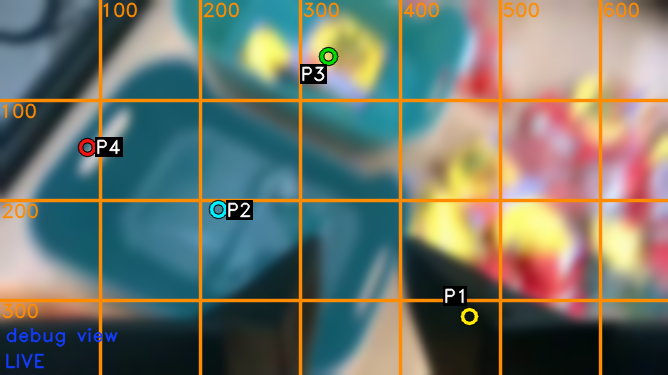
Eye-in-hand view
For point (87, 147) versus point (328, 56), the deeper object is point (328, 56).
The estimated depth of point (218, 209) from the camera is 27.4 cm.
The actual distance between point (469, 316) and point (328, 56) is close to 29.1 cm.
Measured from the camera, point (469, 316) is 6.3 cm away.
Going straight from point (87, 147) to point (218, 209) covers 9.9 cm.
